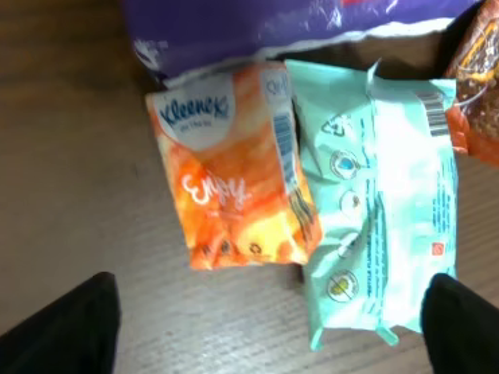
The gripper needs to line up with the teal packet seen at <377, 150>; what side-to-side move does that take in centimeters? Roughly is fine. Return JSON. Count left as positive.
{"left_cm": -4}

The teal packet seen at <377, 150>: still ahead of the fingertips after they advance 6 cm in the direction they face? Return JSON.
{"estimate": true}

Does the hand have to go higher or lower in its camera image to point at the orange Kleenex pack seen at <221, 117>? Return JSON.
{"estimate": "up"}

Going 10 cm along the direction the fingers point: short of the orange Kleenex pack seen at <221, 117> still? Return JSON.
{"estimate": false}

